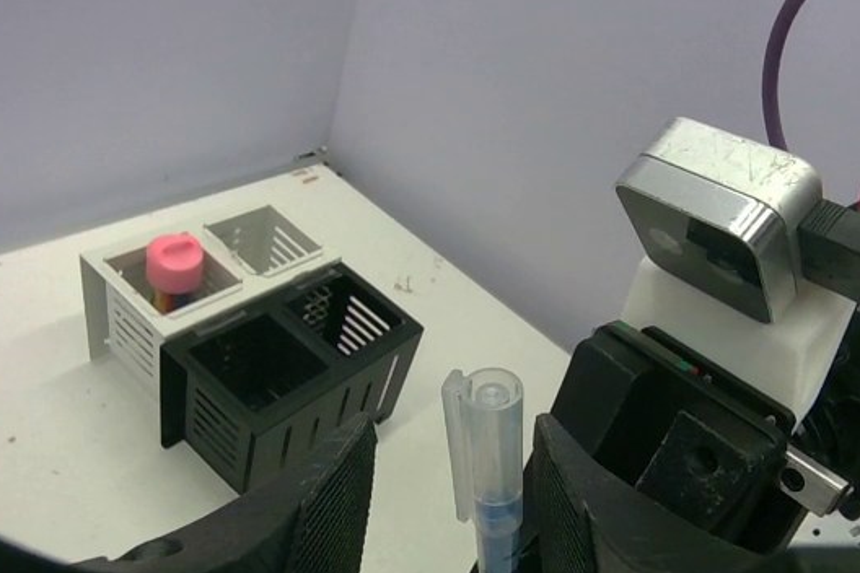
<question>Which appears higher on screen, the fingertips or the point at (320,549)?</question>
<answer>the fingertips</answer>
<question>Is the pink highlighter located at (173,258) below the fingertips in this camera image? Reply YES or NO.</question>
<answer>NO</answer>
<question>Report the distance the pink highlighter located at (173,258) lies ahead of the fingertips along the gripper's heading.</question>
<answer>31.1 cm</answer>
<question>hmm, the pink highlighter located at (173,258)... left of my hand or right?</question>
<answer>left</answer>
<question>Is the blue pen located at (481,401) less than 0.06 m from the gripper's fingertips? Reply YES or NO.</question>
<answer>YES</answer>
